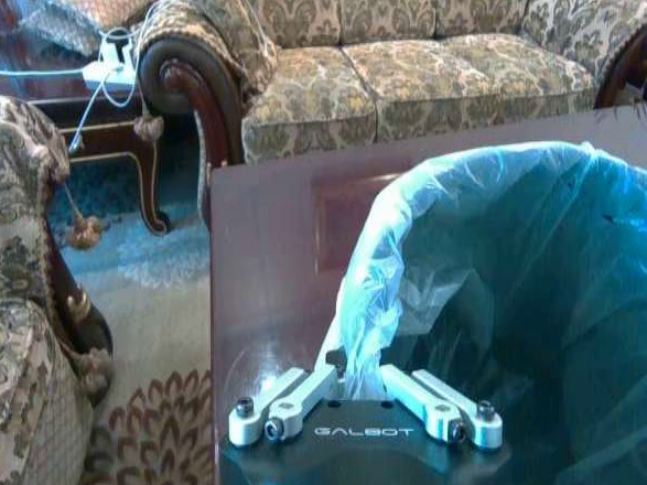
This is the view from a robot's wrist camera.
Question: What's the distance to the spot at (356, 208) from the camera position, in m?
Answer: 0.82 m.

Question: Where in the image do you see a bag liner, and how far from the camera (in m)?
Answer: (418, 249), 0.22 m

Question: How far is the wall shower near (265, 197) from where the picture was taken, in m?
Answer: I don't see a wall shower.

